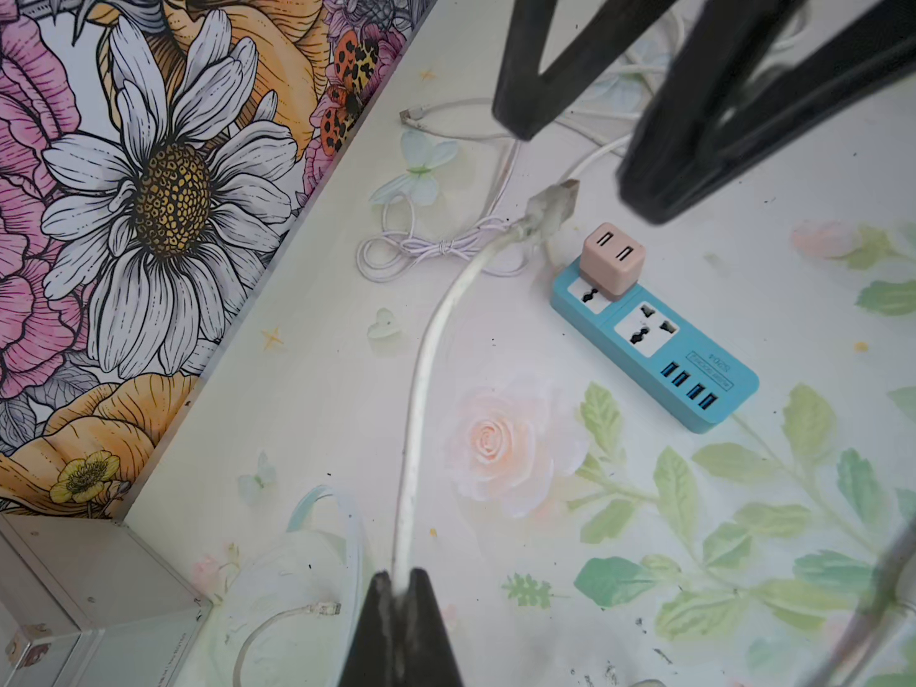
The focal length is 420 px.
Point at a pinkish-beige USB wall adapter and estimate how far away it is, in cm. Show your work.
Location: (612, 254)
Edges: (584, 242), (637, 279)
Size in the image = √((637 - 584)² + (279 - 242)²) = 65 px
True size ≈ 4.7 cm
Distance = focal length × true size / size in the image = 420 × 4.7 / 65 = 30.4 cm
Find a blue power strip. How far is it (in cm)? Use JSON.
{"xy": [671, 358], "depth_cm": 31.9}
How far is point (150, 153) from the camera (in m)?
0.385
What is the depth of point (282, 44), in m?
0.453
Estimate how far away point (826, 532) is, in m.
0.281
